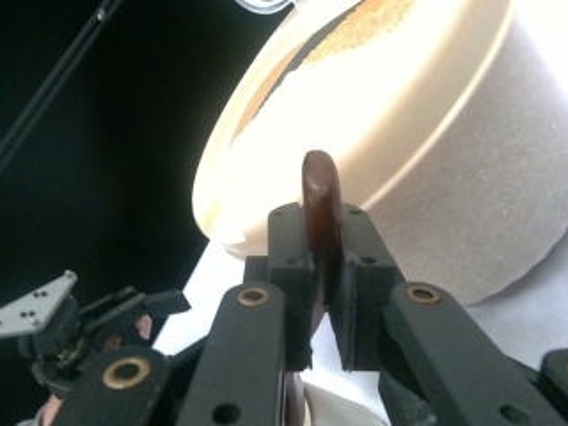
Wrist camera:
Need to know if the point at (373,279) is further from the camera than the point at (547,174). No
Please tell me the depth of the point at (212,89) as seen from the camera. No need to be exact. Its depth is about 1261 mm.
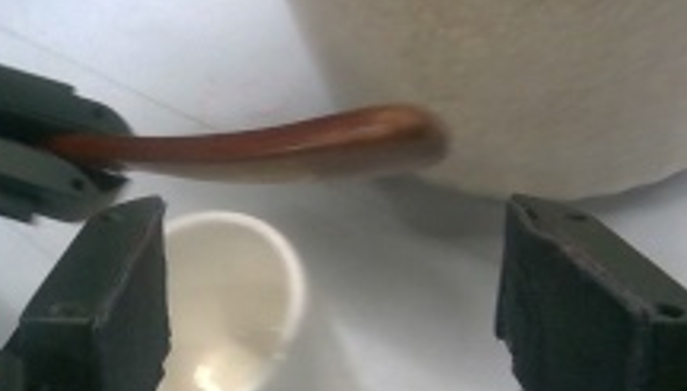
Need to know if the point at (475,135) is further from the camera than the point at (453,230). No
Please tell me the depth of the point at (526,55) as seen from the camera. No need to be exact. Its depth is about 178 mm.
